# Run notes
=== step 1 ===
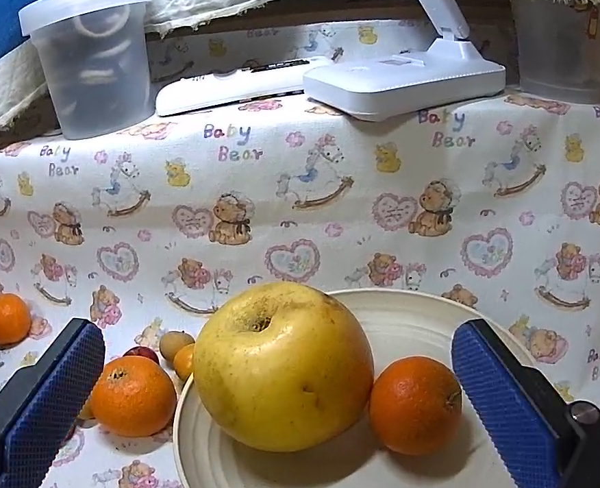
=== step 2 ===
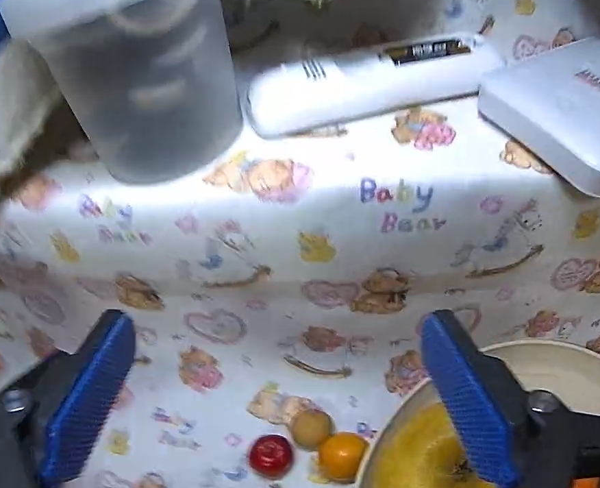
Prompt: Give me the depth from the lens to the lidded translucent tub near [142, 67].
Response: 5.6 inches

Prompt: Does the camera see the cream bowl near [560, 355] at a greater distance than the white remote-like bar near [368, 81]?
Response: yes

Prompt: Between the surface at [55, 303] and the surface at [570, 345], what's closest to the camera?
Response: the surface at [570, 345]

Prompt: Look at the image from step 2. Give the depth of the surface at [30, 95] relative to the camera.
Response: 6.6 inches

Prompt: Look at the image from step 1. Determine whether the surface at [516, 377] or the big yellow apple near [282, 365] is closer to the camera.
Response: the surface at [516, 377]

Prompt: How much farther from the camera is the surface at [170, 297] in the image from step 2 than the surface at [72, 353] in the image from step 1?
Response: 5.2 inches

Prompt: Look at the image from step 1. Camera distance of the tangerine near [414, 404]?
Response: 6.9 inches

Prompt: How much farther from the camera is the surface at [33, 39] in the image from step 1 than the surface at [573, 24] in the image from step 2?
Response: 1.2 inches

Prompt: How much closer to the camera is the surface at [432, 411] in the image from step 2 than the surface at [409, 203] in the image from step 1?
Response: 3.3 inches

